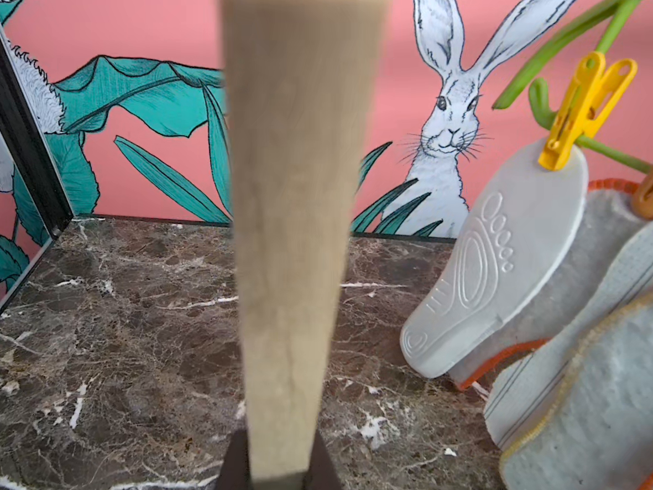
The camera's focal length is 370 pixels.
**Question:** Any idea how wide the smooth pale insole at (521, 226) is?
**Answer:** roughly 6.6 centimetres

